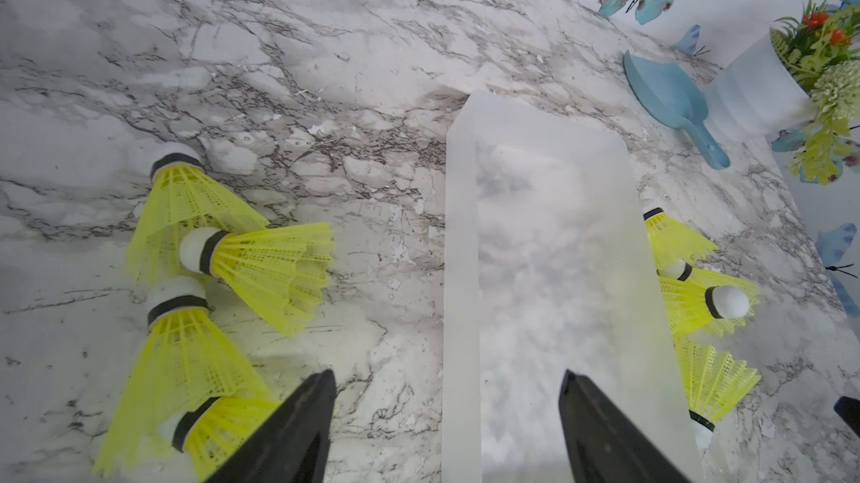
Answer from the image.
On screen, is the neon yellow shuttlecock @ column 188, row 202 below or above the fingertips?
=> above
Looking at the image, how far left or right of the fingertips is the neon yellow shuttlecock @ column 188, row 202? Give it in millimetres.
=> left: 135 mm
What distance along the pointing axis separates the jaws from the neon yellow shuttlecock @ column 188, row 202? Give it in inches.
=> 3.5 in
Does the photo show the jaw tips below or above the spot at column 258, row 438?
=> above
